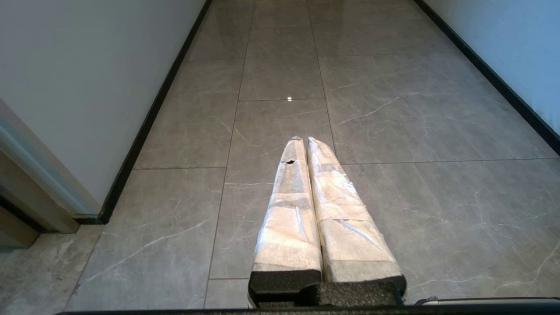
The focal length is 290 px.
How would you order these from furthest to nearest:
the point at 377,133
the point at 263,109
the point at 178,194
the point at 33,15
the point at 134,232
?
the point at 263,109 → the point at 377,133 → the point at 178,194 → the point at 134,232 → the point at 33,15

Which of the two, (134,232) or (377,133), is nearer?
(134,232)

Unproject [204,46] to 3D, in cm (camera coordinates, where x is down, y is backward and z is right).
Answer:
(-70.2, -170.6, -45.9)

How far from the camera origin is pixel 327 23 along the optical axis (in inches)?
74.33

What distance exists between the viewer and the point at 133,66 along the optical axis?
1.087m

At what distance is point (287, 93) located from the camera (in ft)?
4.404

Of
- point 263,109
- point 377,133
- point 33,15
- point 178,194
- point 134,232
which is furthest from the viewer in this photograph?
point 263,109

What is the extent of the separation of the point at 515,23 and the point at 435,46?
422mm

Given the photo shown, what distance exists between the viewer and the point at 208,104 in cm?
129.8

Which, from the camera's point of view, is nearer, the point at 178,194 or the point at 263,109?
the point at 178,194

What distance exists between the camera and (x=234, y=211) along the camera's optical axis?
0.905 m

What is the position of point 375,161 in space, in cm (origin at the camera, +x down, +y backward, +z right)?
(-0.8, -103.8, 34.1)

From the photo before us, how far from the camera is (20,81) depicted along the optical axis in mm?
630

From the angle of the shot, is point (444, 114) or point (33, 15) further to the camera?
point (444, 114)

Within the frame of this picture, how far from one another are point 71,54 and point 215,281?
28.71 inches

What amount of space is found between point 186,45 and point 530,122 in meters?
1.725

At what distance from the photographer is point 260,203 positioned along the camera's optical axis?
0.923m

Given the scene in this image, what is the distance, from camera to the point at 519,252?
2.600 feet

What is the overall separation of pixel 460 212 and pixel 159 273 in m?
0.906

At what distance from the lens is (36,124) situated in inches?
26.31

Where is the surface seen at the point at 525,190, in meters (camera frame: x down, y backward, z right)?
(0.088, -0.932, 0.796)

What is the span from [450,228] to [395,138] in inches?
15.71

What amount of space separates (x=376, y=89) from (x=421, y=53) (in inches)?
18.59
